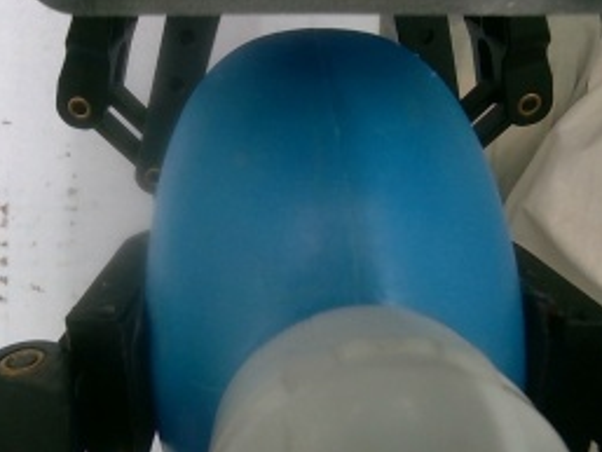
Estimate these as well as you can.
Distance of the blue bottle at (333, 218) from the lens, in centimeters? approximately 6.8 centimeters
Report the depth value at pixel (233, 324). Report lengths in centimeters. approximately 6.7 centimeters
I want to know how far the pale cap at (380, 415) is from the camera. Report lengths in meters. approximately 0.051 meters
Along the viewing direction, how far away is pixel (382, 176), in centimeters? approximately 7.0 centimeters
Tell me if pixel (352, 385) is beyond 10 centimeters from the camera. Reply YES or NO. NO
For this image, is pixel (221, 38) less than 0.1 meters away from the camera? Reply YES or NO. NO
